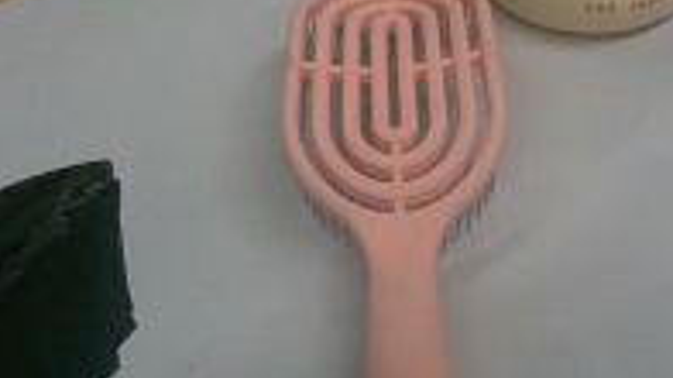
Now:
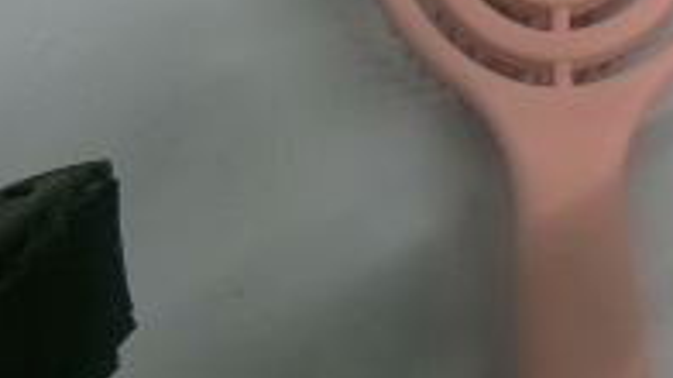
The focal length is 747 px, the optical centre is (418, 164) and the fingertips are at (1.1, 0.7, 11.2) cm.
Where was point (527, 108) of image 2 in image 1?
[377, 225]
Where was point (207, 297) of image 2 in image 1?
[172, 370]
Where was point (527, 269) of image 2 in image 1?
[375, 325]
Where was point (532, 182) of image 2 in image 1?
[379, 269]
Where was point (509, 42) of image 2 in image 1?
[367, 189]
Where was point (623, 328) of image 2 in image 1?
[438, 362]
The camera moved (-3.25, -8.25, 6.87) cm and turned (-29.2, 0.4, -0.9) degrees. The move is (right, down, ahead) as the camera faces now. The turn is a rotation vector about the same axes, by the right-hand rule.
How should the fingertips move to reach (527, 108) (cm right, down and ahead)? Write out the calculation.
In image 1: (377, 225)
Lens distortion: small
Without the rotation = (377, 225) rotated by (29.2, -0.4, 0.9) degrees = (370, -178)
Shift in y = -178 - 108 = -286 px
Pixels from centre = -178 - 164 = -342 px
Depth = (focal length · move down - pixels from centre · move ahead) / shift = (747 · (-8.25) - (-342) · 6.87) / (-286) = (-6162.75 - (-2349.54)) / (-286) = -3813.21 / (-286) = 13.3 cm
Right of the camera = (x - centre x) · depth / focal length = (527 - 418) · 13.3 / 747 = 1.9 cm
Down from the camera = (y - centre y) · depth / focal length = (108 - 164) · 13.3 / 747 = -1.0 cm
From the fingertips = (right, down, depth) - fingertips = (1.9, -1.0, 13.3) - (1.1, 0.7, 11.2) = (0.8, -1.7, 2.1) cm
Between the fingers? no
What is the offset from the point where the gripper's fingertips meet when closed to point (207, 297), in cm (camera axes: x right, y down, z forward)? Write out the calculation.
In image 1: (172, 370)
Lens distortion: small
Without the rotation = (172, 370) rotated by (29.2, -0.4, 0.9) degrees = (167, -23)
Shift in y = -23 - 297 = -320 px
Pixels from centre = -23 - 164 = -187 px
Depth = (focal length · move down - pixels from centre · move ahead) / shift = (747 · (-8.25) - (-187) · 6.87) / (-320) = (-6162.75 - (-1284.69)) / (-320) = -4878.06 / (-320) = 15.2 cm
Right of the camera = (x - centre x) · depth / focal length = (207 - 418) · 15.2 / 747 = -4.3 cm
Down from the camera = (y - centre y) · depth / focal length = (297 - 164) · 15.2 / 747 = 2.7 cm
From the fingertips = (right, down, depth) - fingertips = (-4.3, 2.7, 15.2) - (1.1, 0.7, 11.2) = (-5.4, 2.0, 4.0) cm
Between the fingers? no
